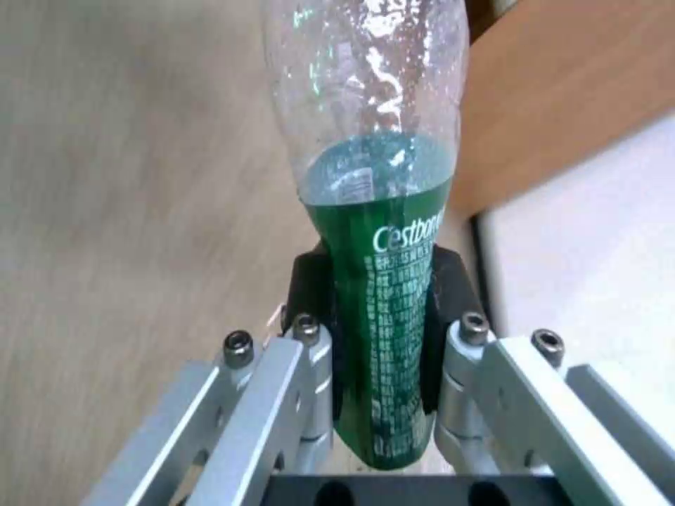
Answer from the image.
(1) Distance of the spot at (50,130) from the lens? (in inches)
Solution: Maybe 13.3 in.
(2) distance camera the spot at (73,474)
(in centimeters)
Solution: Around 27.9 cm.
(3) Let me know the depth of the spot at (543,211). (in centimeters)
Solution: The spot at (543,211) sits about 65.5 cm away.
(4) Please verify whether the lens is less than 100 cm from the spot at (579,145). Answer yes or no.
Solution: yes
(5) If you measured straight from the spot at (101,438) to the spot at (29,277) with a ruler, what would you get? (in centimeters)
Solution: I'd say 12.2 cm.
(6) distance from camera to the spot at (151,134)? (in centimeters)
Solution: The spot at (151,134) sits about 40.4 cm away.
